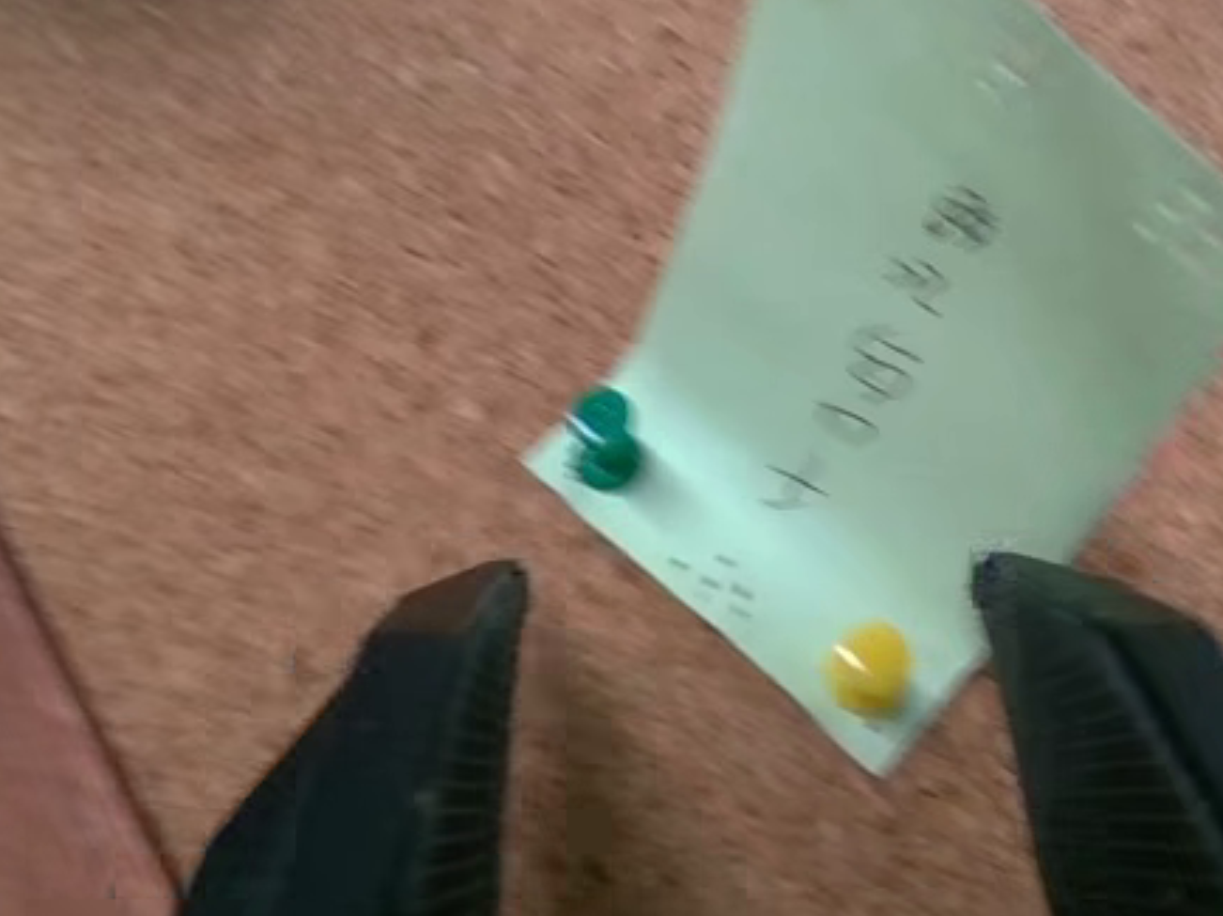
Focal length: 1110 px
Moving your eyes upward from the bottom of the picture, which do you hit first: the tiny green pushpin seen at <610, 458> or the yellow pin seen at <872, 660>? the yellow pin
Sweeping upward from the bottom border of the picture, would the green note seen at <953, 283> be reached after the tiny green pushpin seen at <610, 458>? yes
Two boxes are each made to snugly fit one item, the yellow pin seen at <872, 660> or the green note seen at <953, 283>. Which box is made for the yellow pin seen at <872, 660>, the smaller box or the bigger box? the smaller box
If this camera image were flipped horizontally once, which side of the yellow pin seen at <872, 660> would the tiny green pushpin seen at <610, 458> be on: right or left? right
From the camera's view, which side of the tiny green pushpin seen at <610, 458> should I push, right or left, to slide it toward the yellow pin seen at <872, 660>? left
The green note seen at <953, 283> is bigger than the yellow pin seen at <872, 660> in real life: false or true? true
